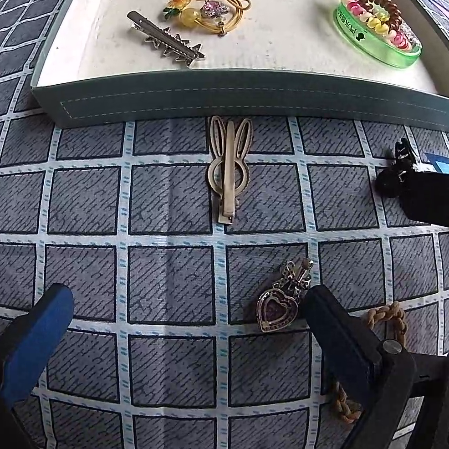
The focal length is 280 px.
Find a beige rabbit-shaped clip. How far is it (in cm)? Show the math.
Pixel: (229, 144)
Edge pixels: (208, 169), (248, 171)
Apparent size = √((248 - 208)² + (171 - 169)²) = 40 px
Actual size ≈ 1.9 cm
Distance = focal length · actual size / apparent size = 280 · 1.9 / 40 = 13.3 cm
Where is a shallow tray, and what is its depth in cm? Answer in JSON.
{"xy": [285, 61], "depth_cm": 14.8}
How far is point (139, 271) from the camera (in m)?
0.12
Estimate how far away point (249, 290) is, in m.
0.12
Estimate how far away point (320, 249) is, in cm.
11.8
